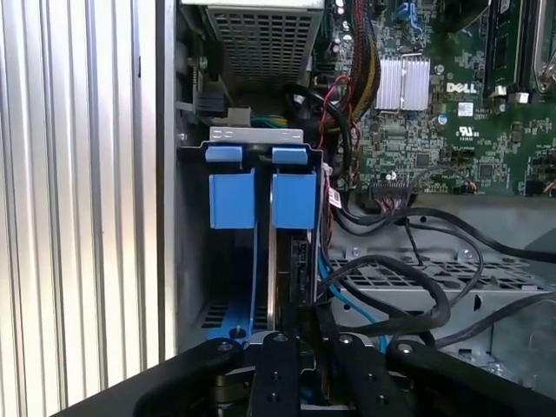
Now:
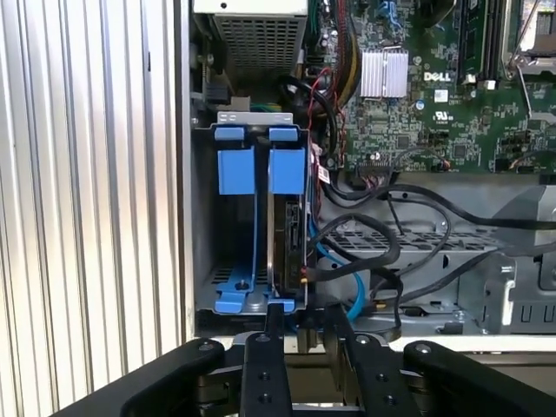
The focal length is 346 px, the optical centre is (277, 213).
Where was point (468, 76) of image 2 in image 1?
[498, 87]
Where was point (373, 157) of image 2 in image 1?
[388, 177]
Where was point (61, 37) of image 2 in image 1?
[41, 39]
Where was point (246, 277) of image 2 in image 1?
[242, 321]
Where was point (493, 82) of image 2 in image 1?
[525, 95]
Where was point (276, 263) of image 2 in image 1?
[278, 311]
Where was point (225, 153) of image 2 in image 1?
[218, 178]
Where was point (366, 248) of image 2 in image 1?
[383, 284]
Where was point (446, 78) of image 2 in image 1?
[472, 90]
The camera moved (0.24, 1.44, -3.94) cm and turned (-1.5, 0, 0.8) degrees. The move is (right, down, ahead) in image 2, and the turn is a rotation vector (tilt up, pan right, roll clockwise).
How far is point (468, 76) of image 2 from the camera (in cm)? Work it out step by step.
In image 1: (498, 87)
Lens distortion: small
Without the rotation = (498, 87) rotated by (1.5, 0, -0.8) degrees = (498, 74)
Parallax in x = 498 − 468 = 30 px
Pixels from centre = 498 − 277 = 221 px
Depth = (focal length × move right − pixels from centre × move ahead) ÷ parallax = (346 × 0.24 − 221 × (-3.94)) ÷ 30 = (83.04 − (-870.74)) ÷ 30 = 953.78 ÷ 30 = 31.8 cm
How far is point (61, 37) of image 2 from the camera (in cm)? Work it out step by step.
In image 1: (41, 39)
Lens distortion: small
Without the rotation = (41, 39) rotated by (1.5, 0, -0.8) degrees = (35, 31)
Parallax in x = 35 − 61 = -26 px
Pixels from centre = 35 − 277 = -242 px
Depth = (focal length × move right − pixels from centre × move ahead) ÷ parallax = (346 × 0.24 − (-242) × (-3.94)) ÷ (-26) = (83.04 − 953.48) ÷ (-26) = -870.44 ÷ (-26) = 33.5 cm
